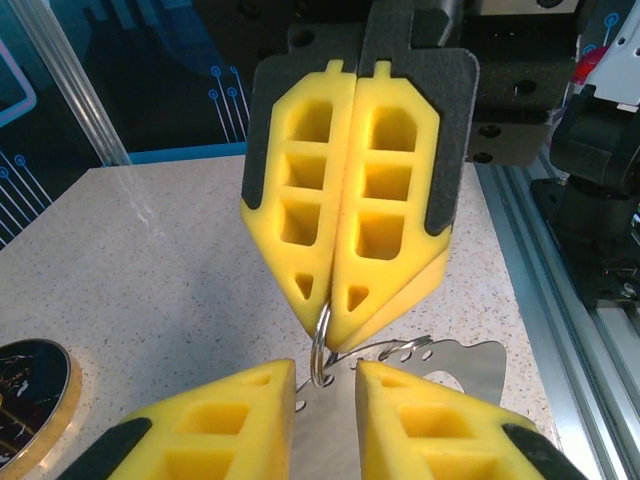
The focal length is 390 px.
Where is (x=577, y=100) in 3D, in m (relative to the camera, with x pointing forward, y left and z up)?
(0.335, -0.224, 0.121)

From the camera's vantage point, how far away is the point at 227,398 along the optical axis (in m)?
0.072

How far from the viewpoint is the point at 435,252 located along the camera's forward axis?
83 mm

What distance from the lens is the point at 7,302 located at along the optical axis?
486 millimetres

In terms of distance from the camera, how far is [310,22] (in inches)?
3.94

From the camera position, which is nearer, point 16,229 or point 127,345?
point 127,345

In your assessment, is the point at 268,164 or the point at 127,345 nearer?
the point at 268,164

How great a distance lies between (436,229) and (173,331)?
38.4cm

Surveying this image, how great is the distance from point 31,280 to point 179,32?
443 millimetres

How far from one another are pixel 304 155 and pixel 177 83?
0.705 metres

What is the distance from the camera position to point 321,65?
9.1 cm

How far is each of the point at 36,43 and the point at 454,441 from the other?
0.842 metres

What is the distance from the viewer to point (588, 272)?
1.201 feet

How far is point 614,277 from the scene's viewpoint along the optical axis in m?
0.356

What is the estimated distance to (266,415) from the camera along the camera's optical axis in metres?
0.066

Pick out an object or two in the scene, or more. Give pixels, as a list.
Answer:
- flat silver key [460, 365]

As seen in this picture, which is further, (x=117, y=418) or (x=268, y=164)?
(x=117, y=418)

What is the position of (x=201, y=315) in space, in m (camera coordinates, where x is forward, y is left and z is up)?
(0.418, 0.127, -0.082)
